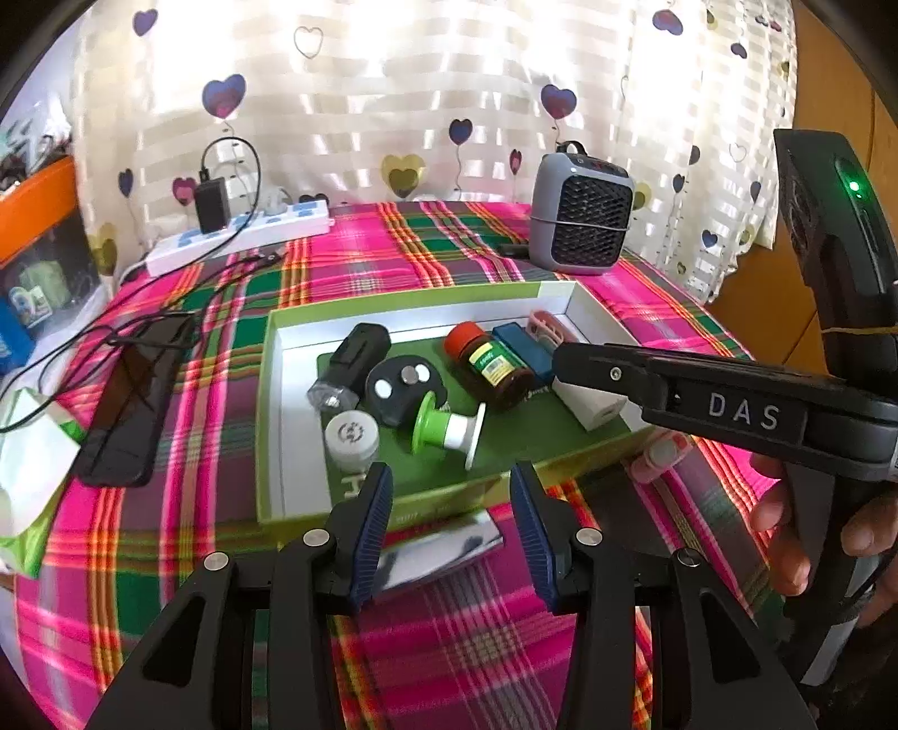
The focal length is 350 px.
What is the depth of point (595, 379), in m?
0.13
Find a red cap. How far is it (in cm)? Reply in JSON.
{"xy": [463, 333], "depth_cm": 21.2}
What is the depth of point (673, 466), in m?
0.19
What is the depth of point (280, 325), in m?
0.21
